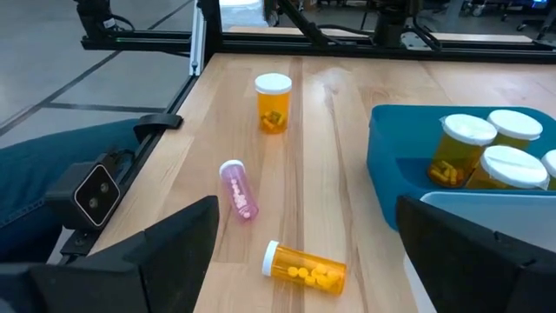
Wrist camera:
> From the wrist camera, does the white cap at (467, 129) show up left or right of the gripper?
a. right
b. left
a
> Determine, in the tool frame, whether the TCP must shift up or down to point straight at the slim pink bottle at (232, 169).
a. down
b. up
a
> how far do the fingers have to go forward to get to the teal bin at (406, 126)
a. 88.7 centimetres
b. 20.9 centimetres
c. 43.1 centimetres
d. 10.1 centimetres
b
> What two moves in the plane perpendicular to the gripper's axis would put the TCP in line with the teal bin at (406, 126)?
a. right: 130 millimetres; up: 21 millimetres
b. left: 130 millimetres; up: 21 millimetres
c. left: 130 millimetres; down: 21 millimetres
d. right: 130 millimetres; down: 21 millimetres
d
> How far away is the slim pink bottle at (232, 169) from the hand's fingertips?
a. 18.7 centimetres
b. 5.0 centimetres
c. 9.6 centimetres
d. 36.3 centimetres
a
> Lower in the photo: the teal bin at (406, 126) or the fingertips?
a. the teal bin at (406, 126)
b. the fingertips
b
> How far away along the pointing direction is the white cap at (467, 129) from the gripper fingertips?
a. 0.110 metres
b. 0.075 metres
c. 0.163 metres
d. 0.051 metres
c
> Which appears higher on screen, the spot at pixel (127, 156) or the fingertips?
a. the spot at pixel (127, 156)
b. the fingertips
a
